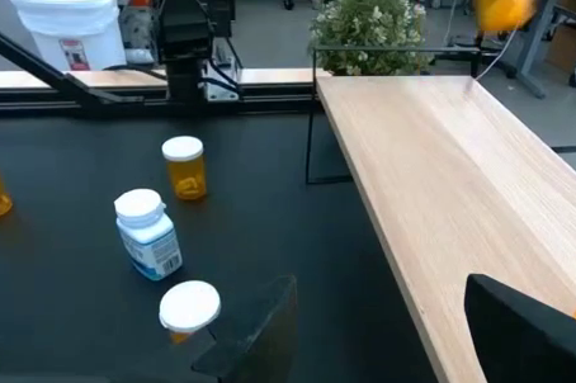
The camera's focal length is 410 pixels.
In this image, is the white bottle at pixel [142, 222] narrower than 20 millimeters?

no

how big is the white bottle at pixel [142, 222] lengthwise

89 millimeters

